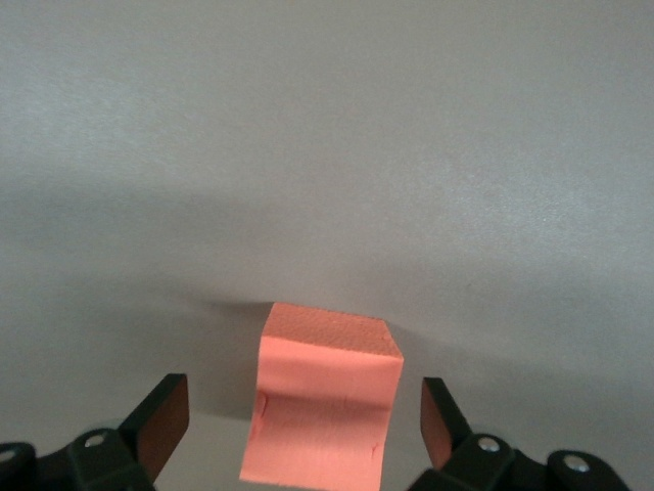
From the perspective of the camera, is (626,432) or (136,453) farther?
(626,432)

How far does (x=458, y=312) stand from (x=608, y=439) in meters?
0.115

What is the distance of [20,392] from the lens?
21.1 centimetres

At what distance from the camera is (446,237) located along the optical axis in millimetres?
208

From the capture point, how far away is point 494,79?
20.0cm

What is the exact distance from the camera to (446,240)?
20.8 centimetres

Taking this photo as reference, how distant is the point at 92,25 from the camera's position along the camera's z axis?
0.634 ft

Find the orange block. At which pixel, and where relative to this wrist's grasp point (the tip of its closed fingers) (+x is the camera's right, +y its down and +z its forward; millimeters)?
[322, 409], offset (7, -3, -18)

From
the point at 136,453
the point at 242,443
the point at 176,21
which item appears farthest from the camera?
the point at 242,443

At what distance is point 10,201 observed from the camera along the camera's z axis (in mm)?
201

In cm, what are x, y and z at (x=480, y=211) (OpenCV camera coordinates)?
(7.9, -2.0, 20.7)

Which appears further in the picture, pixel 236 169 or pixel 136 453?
pixel 236 169

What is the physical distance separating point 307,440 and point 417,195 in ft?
0.416

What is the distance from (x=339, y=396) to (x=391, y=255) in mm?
86

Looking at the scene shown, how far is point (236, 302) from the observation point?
0.685 ft

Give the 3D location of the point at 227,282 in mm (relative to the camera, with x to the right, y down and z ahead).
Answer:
(-54, 17, 208)

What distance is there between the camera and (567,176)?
0.677ft

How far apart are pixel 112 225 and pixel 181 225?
3.5cm
